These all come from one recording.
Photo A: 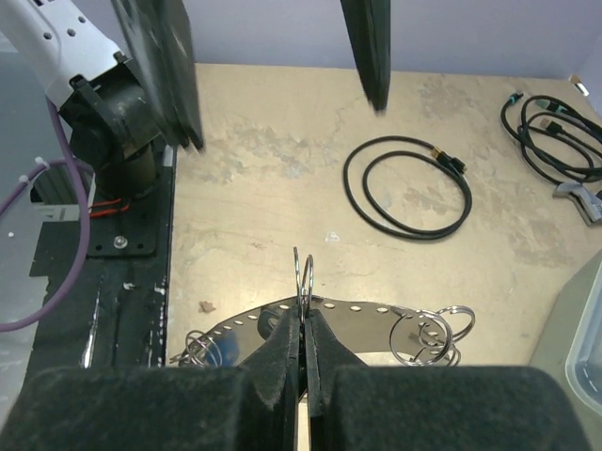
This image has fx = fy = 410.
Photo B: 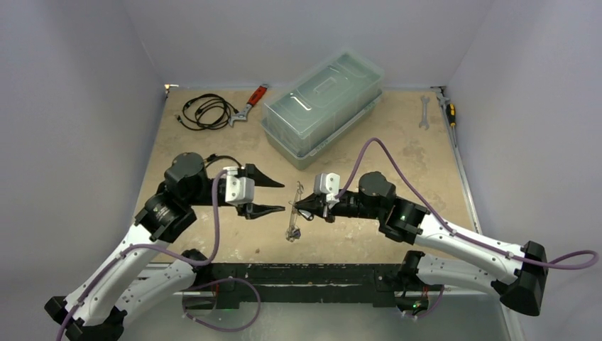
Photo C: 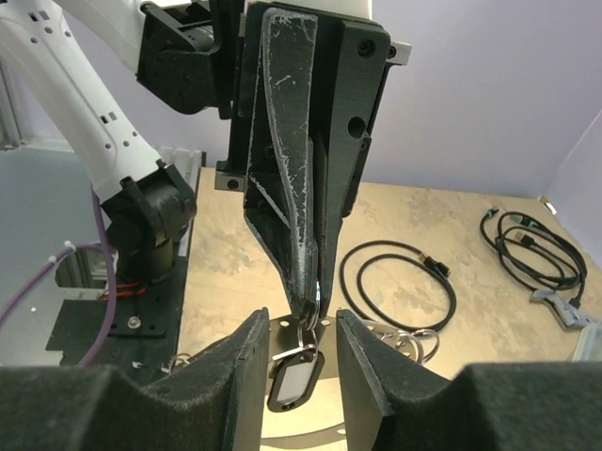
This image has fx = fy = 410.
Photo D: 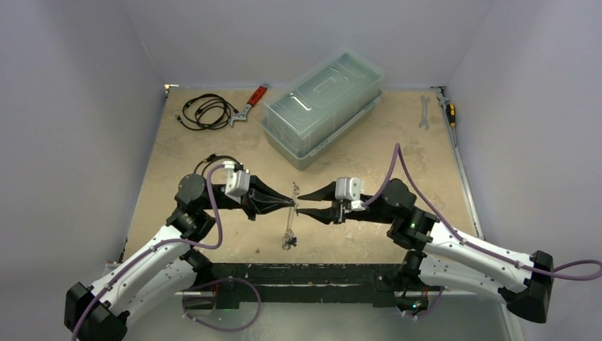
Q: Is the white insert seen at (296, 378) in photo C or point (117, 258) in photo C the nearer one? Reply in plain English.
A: The white insert seen at (296, 378) in photo C, it seems.
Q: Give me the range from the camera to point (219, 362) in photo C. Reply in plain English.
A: It's 9.1 centimeters away.
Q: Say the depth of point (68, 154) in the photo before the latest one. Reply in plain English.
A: 67.0 centimeters.
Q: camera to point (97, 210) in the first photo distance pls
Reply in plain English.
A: 44.2 centimeters.
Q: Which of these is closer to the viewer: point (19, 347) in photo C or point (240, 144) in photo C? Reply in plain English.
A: Looks like point (240, 144) in photo C.
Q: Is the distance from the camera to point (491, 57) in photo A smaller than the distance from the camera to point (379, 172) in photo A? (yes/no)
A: no
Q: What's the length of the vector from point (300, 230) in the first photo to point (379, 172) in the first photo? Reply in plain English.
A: 14.9 centimeters
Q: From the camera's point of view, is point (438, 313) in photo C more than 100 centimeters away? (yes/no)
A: no
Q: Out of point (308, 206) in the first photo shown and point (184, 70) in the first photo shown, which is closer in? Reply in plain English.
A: That would be point (184, 70) in the first photo shown.
